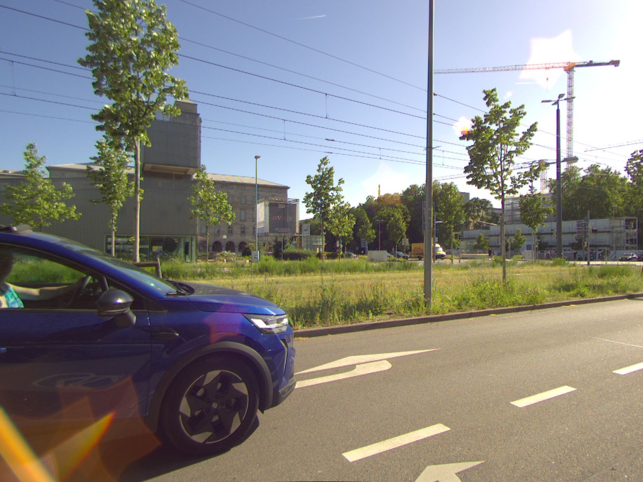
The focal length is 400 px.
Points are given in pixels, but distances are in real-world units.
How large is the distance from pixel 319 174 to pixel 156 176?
794 inches

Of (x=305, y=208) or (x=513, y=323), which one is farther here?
(x=305, y=208)

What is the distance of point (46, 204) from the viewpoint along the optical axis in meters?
26.7

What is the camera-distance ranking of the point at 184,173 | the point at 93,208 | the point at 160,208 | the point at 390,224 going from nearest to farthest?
1. the point at 93,208
2. the point at 160,208
3. the point at 184,173
4. the point at 390,224

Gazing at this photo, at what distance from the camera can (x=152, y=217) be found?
34.6 metres

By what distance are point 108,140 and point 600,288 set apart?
1343 cm

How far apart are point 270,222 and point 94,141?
41.1m

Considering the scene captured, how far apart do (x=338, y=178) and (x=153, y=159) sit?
2093 cm

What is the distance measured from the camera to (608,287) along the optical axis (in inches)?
483

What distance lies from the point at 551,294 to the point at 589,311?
161 centimetres

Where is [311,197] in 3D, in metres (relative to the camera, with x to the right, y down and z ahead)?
(-0.53, -2.23, 21.09)

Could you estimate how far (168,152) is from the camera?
116 ft

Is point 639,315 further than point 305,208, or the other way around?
point 305,208

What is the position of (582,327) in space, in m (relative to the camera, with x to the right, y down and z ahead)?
(4.64, 1.48, 6.99)

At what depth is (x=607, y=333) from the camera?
6.63 m

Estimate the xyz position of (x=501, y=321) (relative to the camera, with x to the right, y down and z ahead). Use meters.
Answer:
(3.43, 1.48, 7.51)

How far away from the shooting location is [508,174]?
12025 millimetres

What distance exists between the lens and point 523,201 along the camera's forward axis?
31.5 meters

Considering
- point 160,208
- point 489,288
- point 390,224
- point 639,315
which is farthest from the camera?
point 390,224

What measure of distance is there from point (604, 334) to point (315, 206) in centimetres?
1586

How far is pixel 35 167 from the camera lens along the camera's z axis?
1040 inches

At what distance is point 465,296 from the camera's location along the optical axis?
9393mm

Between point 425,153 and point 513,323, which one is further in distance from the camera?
point 425,153
